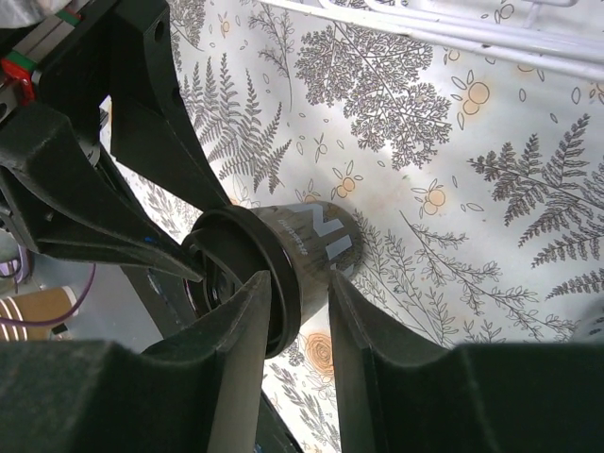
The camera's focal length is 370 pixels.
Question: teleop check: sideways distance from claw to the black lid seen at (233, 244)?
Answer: To line the gripper up with the black lid seen at (233, 244), it needs to move 3.2 centimetres left.

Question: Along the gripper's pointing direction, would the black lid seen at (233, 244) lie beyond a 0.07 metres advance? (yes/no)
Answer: no

